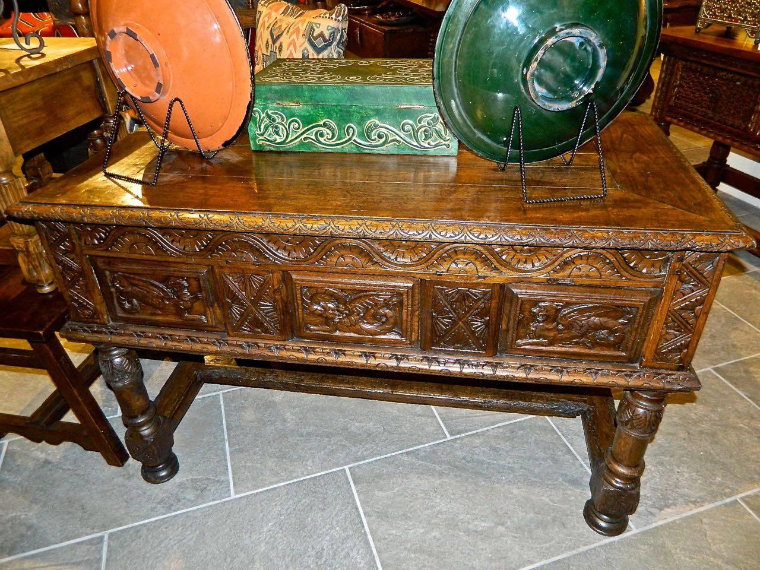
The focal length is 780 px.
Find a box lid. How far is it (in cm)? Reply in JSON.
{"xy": [346, 82], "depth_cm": 155.0}
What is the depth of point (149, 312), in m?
1.60
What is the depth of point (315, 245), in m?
1.44
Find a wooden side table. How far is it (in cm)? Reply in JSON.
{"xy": [398, 284], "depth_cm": 145.9}
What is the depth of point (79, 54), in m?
2.06
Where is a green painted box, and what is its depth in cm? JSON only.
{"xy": [349, 108], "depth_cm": 156.4}
